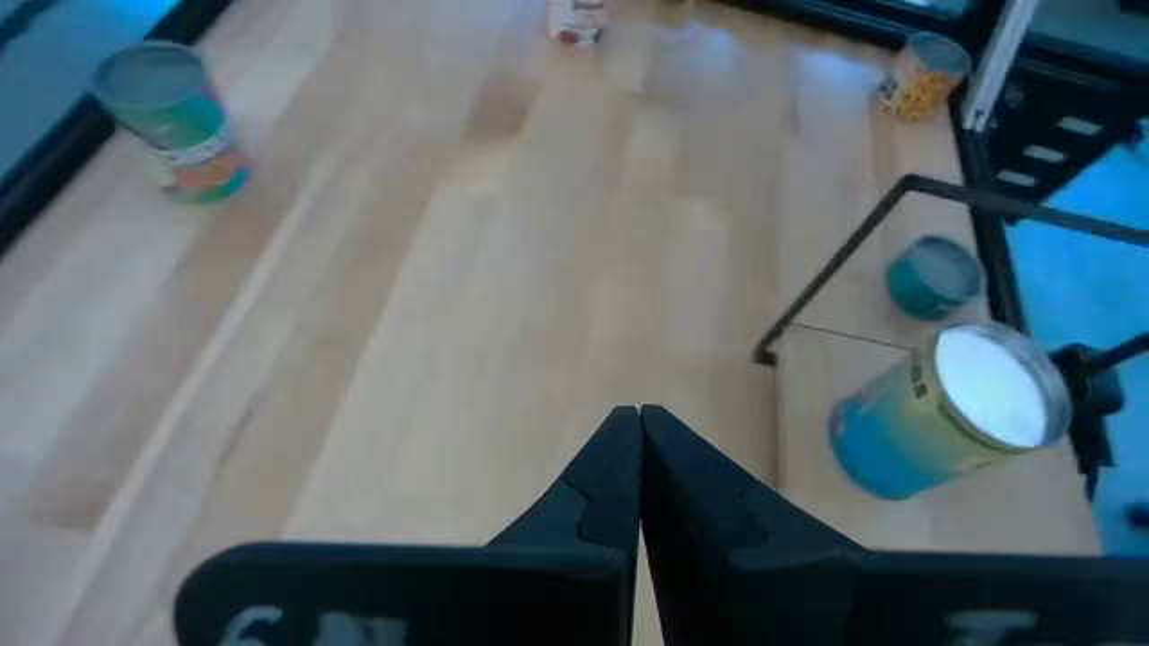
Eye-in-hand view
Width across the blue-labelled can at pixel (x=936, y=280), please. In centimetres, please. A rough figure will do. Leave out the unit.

7

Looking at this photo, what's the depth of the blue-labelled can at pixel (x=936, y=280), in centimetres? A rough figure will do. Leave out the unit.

45

